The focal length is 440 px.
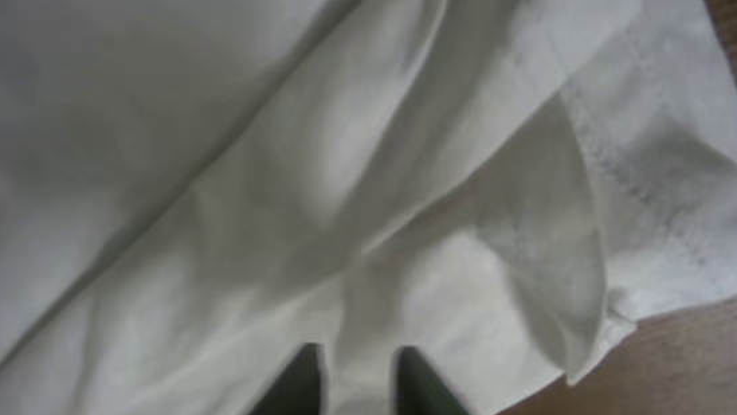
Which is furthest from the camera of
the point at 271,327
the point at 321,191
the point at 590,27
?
the point at 271,327

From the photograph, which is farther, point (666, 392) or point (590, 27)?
point (666, 392)

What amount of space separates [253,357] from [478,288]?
0.08m

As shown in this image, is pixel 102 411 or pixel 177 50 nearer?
pixel 177 50

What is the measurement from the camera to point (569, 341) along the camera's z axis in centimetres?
12.2

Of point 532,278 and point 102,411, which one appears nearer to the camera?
point 532,278

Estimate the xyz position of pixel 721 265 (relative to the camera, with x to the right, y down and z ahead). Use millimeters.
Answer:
(84, 14, 104)

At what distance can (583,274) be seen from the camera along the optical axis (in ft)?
0.36

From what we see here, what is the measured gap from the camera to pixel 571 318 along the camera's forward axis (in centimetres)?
11.7

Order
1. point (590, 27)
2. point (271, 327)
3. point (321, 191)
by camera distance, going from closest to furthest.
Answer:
point (590, 27)
point (321, 191)
point (271, 327)

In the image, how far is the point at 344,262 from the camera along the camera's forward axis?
121 mm

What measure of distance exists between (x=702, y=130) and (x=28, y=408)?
230mm

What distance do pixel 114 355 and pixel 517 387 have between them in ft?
0.43

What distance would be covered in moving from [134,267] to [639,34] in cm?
14.6

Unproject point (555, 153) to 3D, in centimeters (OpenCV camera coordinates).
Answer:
(4.4, -1.3, 10.3)

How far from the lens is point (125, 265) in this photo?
0.13 meters

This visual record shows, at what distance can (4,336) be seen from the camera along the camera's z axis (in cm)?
15.3

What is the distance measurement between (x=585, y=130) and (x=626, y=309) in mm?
50

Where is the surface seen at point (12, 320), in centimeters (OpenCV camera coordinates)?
(-12.6, 4.0, 15.0)

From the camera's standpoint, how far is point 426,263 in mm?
116

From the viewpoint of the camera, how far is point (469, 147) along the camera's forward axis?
10.2 cm

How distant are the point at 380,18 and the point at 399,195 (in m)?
0.04

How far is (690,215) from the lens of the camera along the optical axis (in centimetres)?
10.3
